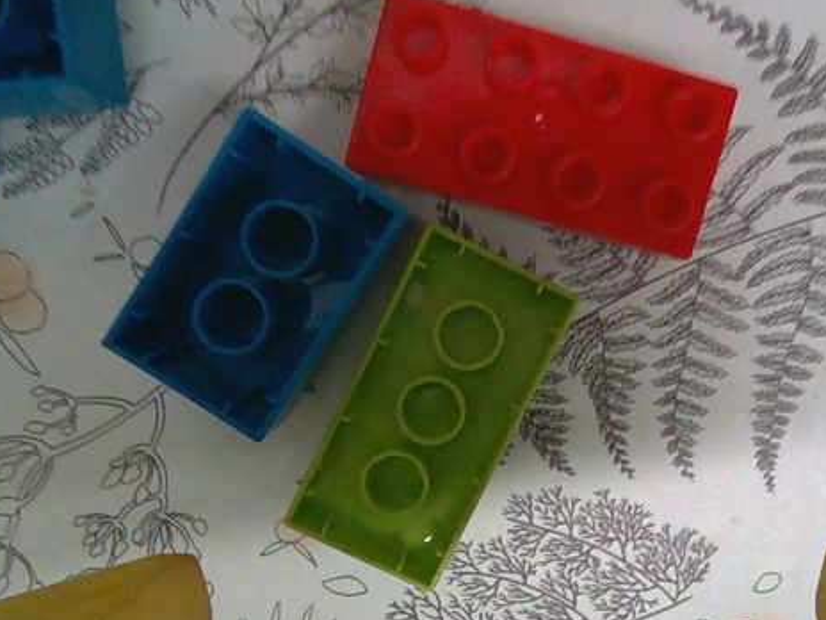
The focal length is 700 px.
**Question:** Suppose the lime green lego near (431, 398) leans over sideways onto the blue lego near (253, 294). Which side of the lime green lego near (431, 398) should be propped, right or left, camera's view? Answer in JSON.
**Answer:** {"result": "left"}

**Question:** If the blue lego near (253, 294) were stacked directly on top of the red lego near (538, 143), which way would the blue lego near (253, 294) have to shift sideways in the image: left or right? Answer in JSON.
**Answer:** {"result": "right"}

**Question:** A scan reads the image's pixels row by row starting from the bottom. Which does it reach first, the lime green lego near (431, 398) or the red lego near (538, 143)? Answer in JSON.
**Answer:** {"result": "the lime green lego"}

**Question:** If a horizontal line sweeps down the photo from its top edge, which would it touch first, the red lego near (538, 143) or the lime green lego near (431, 398)? Answer in JSON.
**Answer:** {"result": "the red lego"}

